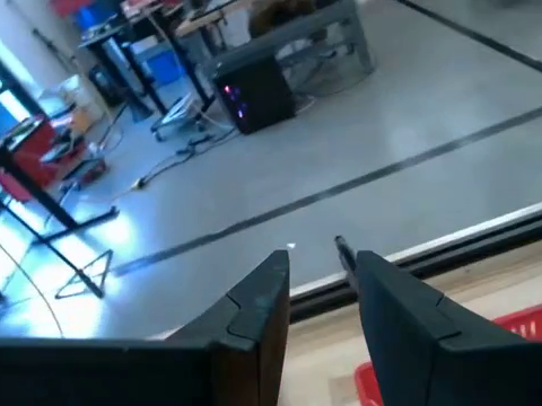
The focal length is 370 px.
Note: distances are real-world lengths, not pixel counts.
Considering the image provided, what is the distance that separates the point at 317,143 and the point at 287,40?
85.7cm

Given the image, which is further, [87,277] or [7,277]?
[7,277]

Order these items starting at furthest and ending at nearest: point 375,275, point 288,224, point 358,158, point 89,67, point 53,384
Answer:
point 89,67, point 358,158, point 288,224, point 375,275, point 53,384

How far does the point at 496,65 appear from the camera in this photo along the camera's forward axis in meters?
2.243

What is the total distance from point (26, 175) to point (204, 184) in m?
1.235

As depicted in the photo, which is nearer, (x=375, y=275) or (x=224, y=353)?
(x=224, y=353)

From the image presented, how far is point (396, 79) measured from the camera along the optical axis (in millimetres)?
2647

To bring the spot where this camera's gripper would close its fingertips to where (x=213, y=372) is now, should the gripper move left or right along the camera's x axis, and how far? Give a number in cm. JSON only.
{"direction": "left", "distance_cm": 2.2}

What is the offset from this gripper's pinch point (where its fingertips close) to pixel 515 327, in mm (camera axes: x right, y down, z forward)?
(154, 67, 134)

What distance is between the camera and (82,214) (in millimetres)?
3056

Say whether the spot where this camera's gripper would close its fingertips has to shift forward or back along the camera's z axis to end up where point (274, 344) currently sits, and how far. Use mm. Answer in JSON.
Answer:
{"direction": "back", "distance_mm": 36}

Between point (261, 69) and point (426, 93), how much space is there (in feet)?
3.851

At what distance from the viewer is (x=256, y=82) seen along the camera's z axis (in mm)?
2756

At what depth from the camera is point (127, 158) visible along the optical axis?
3655 millimetres

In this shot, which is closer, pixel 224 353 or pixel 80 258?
pixel 224 353

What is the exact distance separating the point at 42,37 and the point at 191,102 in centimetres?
270.6

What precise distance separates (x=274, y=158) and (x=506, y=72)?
5.061ft

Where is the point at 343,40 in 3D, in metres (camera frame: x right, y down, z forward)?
(0.631, -1.407, 3.121)

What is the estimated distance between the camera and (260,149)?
2.707 m

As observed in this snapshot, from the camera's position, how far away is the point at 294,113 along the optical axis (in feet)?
9.564

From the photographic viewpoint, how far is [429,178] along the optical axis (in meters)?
1.740

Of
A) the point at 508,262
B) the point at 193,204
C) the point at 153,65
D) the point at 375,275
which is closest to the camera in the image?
the point at 375,275

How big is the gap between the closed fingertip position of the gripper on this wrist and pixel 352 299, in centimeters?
27.8

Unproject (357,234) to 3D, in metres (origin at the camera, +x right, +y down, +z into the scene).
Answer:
(0.400, 0.143, 1.667)

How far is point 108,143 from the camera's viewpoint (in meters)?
4.241

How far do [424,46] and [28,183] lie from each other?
3153mm

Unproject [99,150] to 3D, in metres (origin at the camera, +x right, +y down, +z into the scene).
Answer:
(-1.808, -0.556, 3.989)
